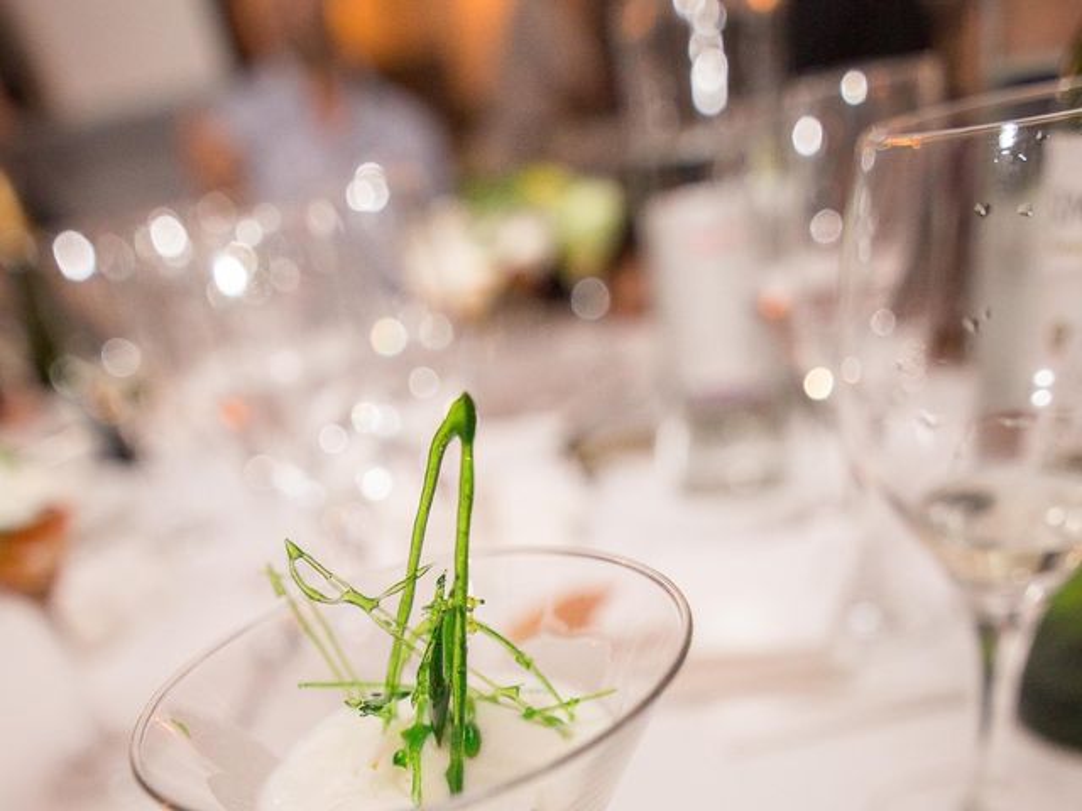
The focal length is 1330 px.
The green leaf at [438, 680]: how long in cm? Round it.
2 centimetres.
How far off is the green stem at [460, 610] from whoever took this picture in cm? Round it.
23 centimetres.
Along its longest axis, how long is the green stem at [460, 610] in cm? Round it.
7 centimetres.
